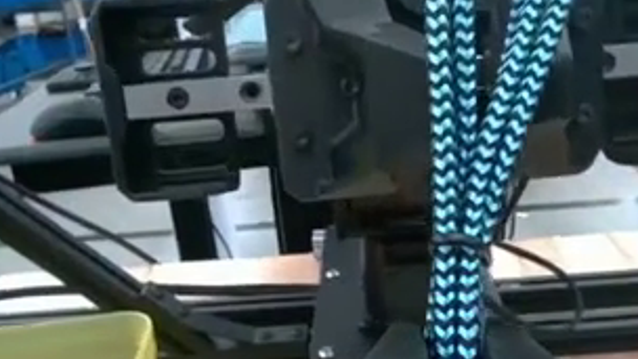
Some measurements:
**Give the depth of the spot at (126, 339) relative to the camera. A rough figure will do.**
roughly 39 centimetres

**Let me know the depth of the spot at (282, 85). A rough figure will do.**
roughly 18 centimetres

**Which is the more distant of the spot at (376, 357) and the spot at (204, 7)?**
the spot at (204, 7)

**Measure the spot at (189, 318) to the spot at (282, 85), straight line. A rough figure will do.**
roughly 29 centimetres

**Is it more than 10 centimetres from the camera to the spot at (336, 49)?**
yes

